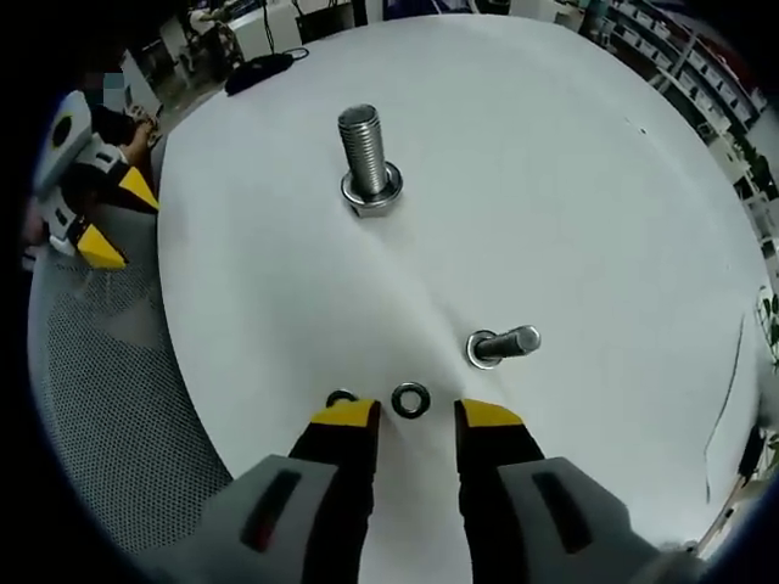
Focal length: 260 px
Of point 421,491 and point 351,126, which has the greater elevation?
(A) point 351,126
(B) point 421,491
A
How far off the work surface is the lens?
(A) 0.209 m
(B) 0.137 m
B
